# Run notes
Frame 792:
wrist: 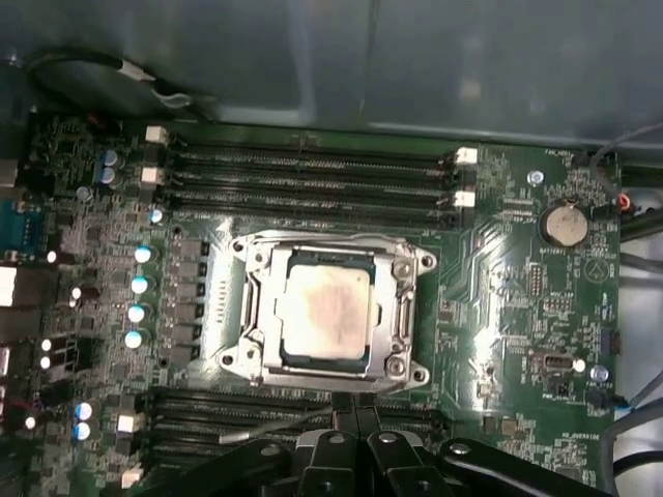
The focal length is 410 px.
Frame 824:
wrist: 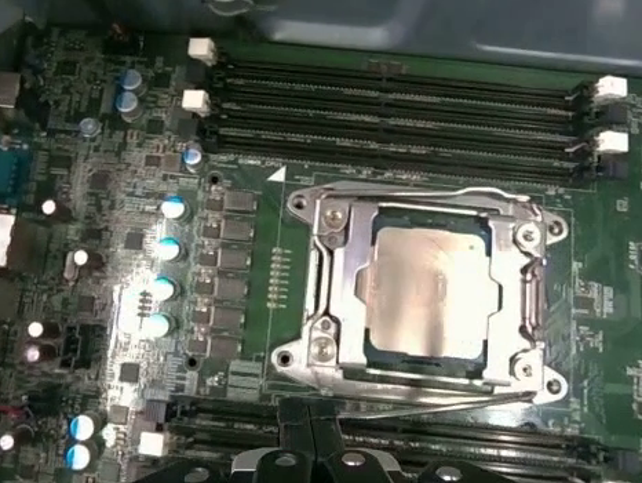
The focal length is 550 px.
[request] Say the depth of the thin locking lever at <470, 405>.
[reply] about 7.7 inches
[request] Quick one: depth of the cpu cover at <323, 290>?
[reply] about 7.6 inches
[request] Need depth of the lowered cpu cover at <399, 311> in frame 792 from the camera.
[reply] about 7.7 inches
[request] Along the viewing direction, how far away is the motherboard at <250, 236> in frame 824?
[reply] about 7.5 inches
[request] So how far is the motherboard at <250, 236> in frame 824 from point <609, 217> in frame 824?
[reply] about 5.2 inches
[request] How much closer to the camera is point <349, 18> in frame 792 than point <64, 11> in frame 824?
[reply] 2.7 inches
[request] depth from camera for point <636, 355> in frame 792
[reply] about 8.4 inches
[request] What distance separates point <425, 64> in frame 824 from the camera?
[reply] about 8.3 inches
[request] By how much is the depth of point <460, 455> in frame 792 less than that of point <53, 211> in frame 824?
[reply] 3.2 inches
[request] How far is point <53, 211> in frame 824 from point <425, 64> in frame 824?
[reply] about 5.8 inches
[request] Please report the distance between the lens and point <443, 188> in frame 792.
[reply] about 7.9 inches
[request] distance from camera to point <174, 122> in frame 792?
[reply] about 8.3 inches
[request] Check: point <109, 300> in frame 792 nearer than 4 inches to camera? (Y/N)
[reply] N
